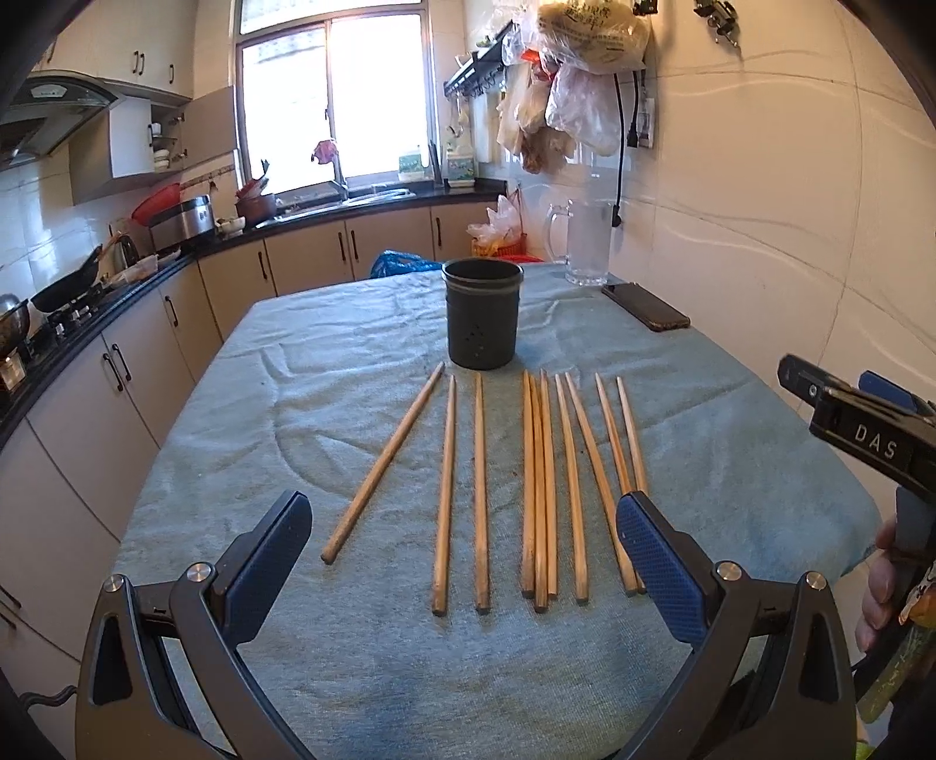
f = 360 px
Q: Grasp planning: width of the dark holder @ (481,316)? Report lengths in m.
A: I'd estimate 0.072 metres.
Q: how far away is the cloth @ (351,673) from the camera in this shot
Report lengths in m.
A: 0.137 metres from the camera.
Q: Give the depth of the dark holder @ (481,316) relative to the camera. Report lengths in m.
A: I'd say 0.339 metres.
